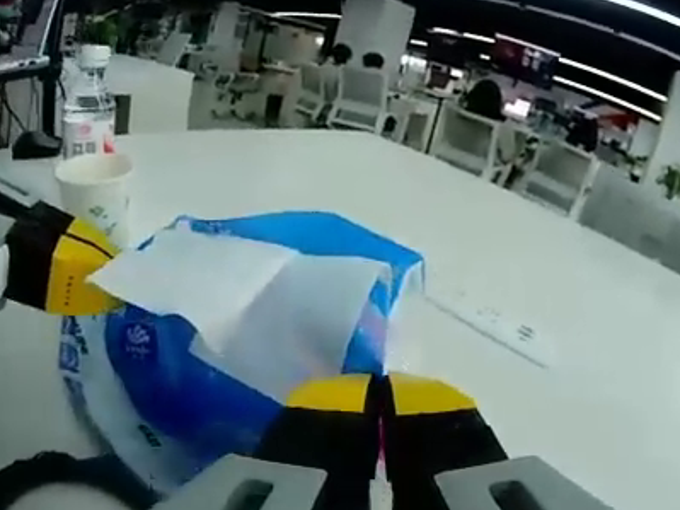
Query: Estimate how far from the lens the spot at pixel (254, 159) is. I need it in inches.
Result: Its depth is about 24.6 in.
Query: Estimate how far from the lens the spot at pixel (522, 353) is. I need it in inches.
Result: Its depth is about 11.6 in.
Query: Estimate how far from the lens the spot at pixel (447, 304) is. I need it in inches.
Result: Its depth is about 13.7 in.
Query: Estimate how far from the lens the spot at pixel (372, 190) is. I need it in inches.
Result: Its depth is about 24.1 in.
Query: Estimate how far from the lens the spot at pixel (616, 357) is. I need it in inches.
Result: Its depth is about 11.8 in.
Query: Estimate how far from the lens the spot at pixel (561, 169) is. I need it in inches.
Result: Its depth is about 77.1 in.
